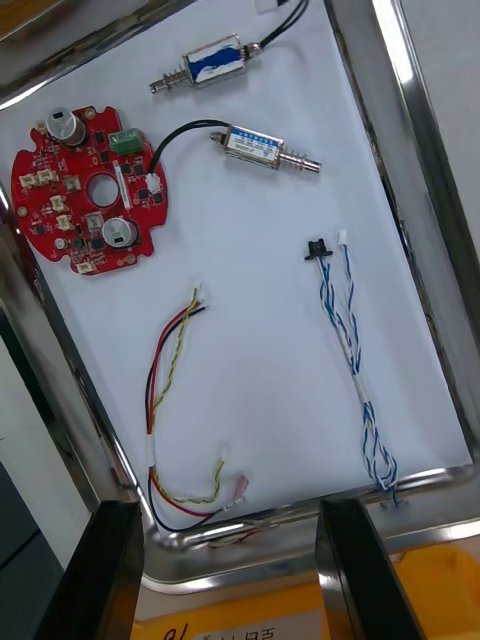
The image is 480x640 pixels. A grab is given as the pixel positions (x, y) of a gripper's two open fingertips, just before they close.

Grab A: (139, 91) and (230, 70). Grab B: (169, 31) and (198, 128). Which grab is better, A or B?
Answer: B

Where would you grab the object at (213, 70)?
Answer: [[195, 35], [216, 109]]

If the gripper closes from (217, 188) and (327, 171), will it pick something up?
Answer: No

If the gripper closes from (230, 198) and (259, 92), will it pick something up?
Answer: Yes

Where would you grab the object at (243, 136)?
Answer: [[263, 189], [285, 120]]

